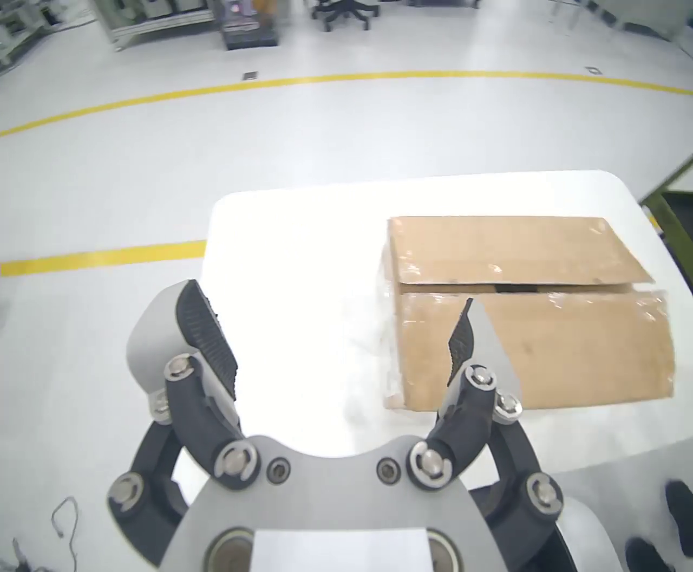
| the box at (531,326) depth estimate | 26.5 cm |
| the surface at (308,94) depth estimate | 178.6 cm |
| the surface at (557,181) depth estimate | 57.4 cm |
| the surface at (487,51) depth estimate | 205.2 cm |
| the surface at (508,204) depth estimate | 54.7 cm |
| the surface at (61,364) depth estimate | 102.4 cm |
